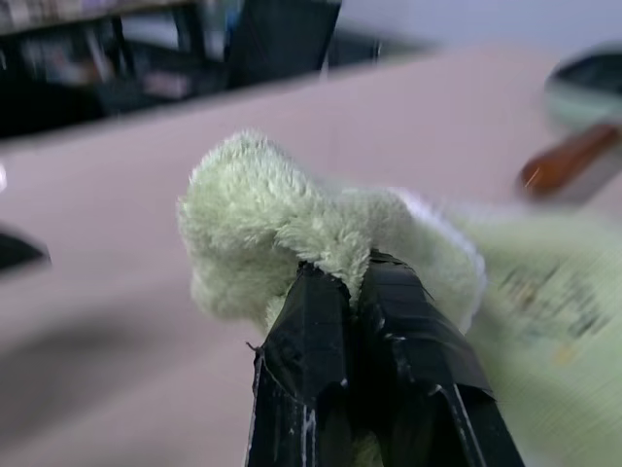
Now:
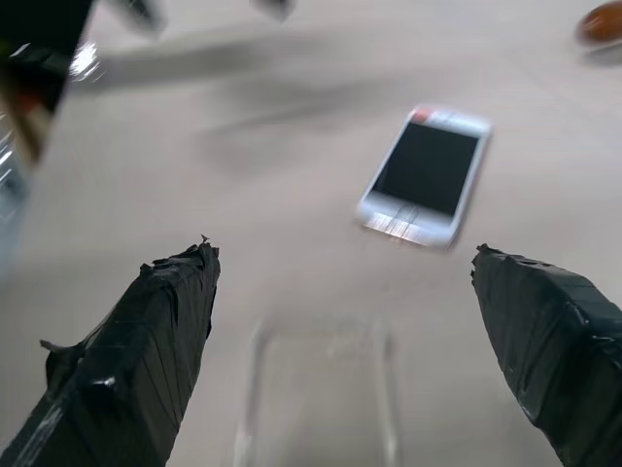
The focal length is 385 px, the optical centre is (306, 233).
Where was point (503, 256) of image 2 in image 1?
on the gripper
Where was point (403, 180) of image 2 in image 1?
out of view
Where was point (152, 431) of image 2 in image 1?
on the gripper
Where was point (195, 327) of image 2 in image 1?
on the gripper
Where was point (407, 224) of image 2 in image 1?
out of view
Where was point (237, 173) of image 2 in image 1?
out of view
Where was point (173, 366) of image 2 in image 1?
on the gripper
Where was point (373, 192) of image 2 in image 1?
out of view
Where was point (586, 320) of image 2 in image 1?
on the gripper
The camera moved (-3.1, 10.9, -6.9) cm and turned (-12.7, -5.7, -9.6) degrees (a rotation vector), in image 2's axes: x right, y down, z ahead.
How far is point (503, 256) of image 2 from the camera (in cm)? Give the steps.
Same point in image 1: it moves with the camera, so can't triangulate
Depth by eye ≈ 8.8 cm
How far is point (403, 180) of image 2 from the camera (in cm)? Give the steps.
Same point in image 1: out of view, so can't triangulate
Depth by eye ≈ 22.6 cm
